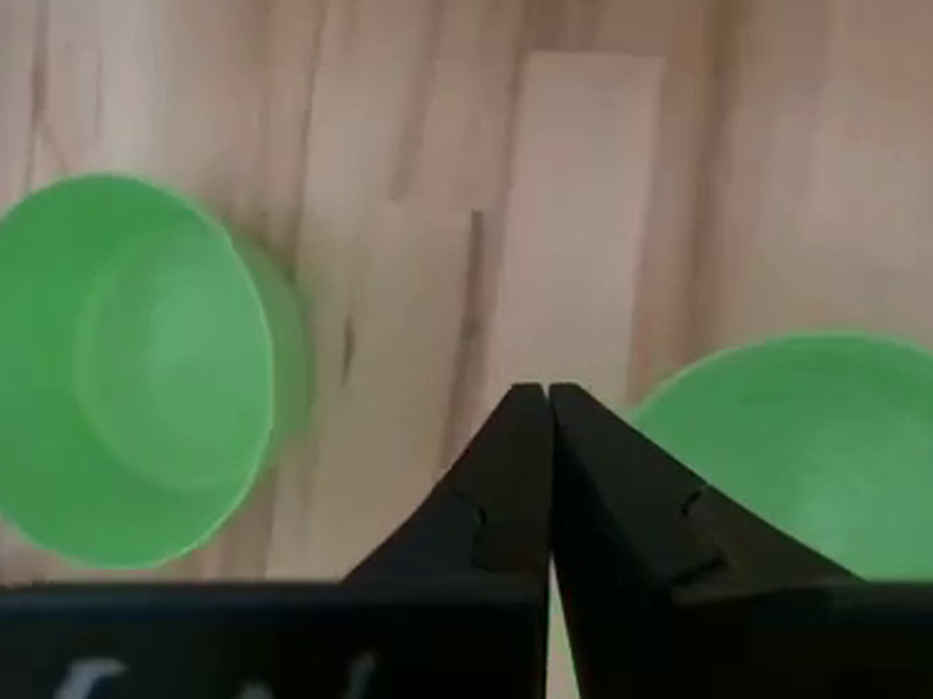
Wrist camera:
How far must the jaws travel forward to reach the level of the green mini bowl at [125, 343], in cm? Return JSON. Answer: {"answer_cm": 16.7}
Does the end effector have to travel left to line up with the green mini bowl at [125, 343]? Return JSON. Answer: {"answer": true}
